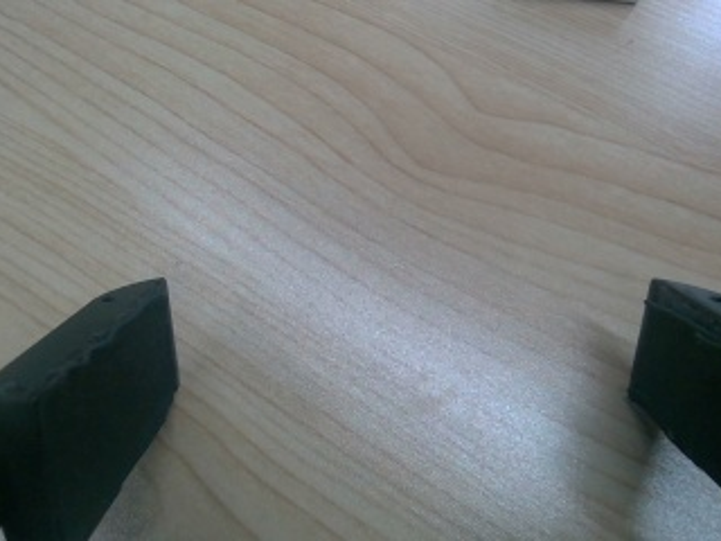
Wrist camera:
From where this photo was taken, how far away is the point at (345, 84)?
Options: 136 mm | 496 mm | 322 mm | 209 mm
136 mm
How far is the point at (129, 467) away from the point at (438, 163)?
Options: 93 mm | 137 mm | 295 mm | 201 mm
93 mm
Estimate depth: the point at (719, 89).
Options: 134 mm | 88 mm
134 mm
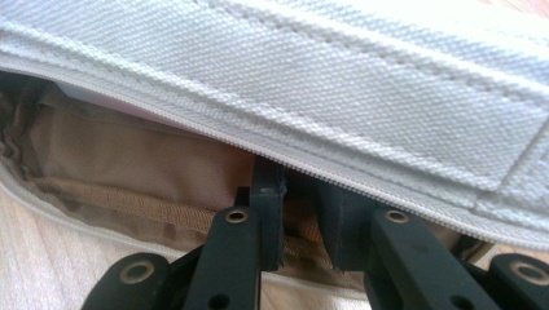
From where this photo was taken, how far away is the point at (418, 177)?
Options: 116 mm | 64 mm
64 mm
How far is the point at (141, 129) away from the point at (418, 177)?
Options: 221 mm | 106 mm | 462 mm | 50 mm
106 mm
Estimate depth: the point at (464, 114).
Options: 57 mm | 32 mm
57 mm
